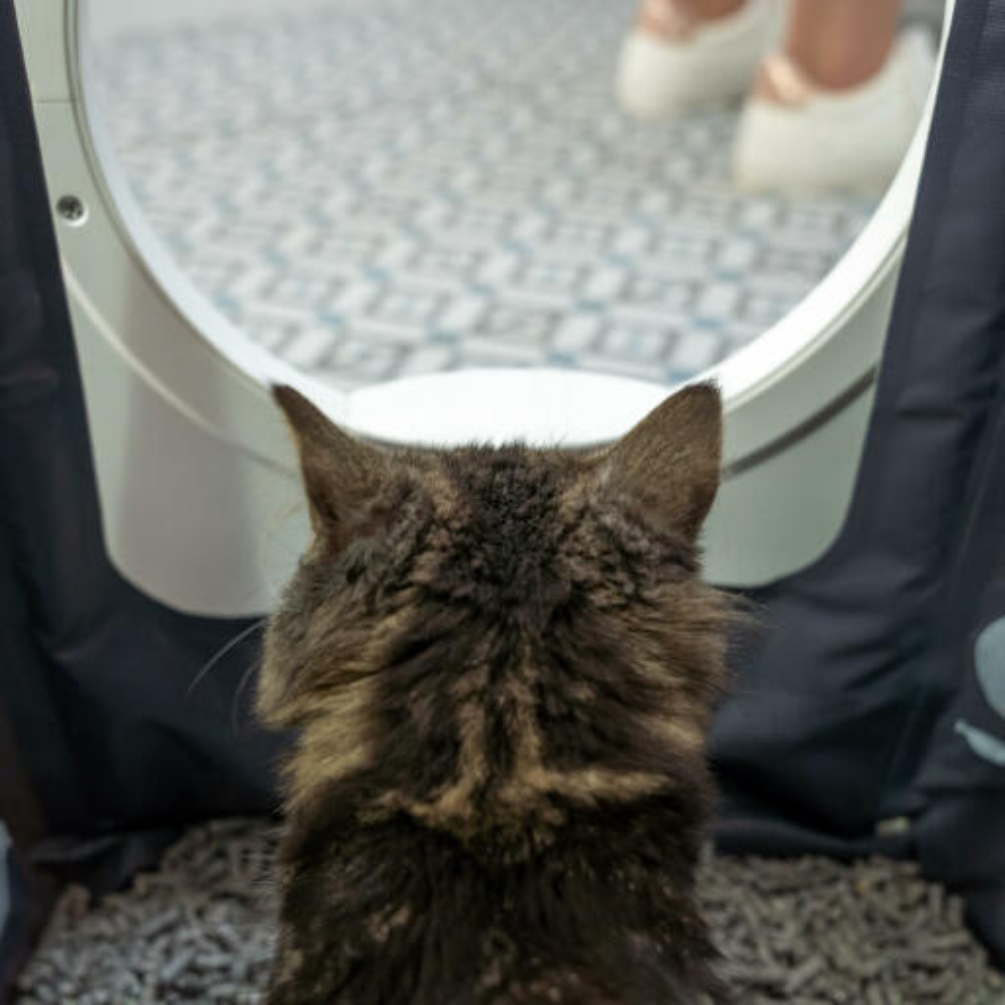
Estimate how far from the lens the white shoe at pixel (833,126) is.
1.60 meters
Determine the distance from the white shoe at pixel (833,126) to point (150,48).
0.90 meters
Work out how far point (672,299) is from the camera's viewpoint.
1.39 meters
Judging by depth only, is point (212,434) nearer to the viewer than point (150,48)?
yes
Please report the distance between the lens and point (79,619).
0.78 meters
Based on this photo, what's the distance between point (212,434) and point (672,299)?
0.67 meters
